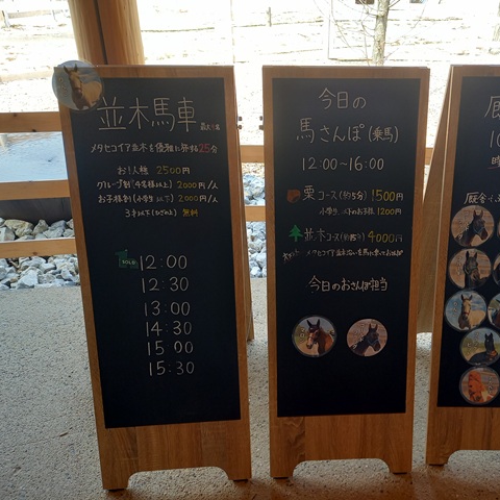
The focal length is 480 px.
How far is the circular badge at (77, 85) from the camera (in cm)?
125.5
